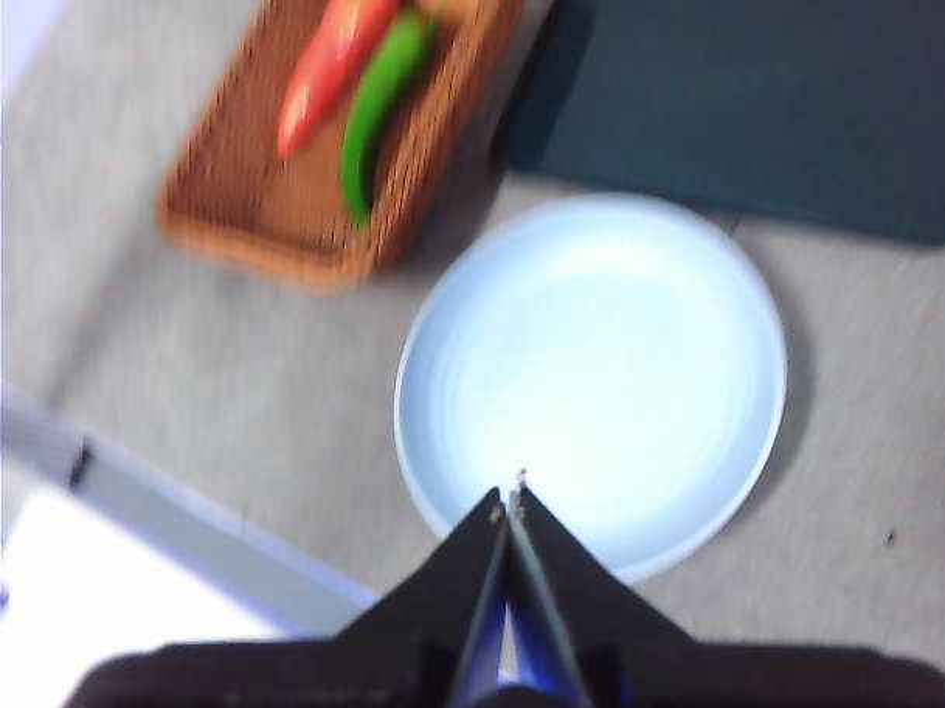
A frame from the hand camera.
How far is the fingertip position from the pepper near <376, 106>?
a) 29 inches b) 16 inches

b) 16 inches

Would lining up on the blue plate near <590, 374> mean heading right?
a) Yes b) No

a) Yes

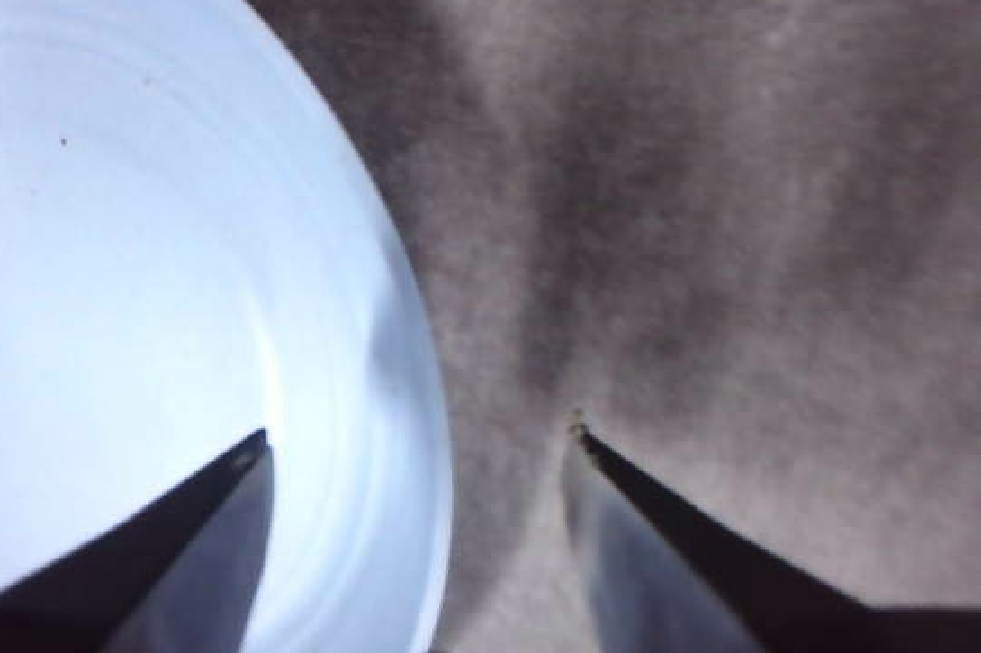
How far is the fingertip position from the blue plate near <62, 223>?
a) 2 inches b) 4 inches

b) 4 inches

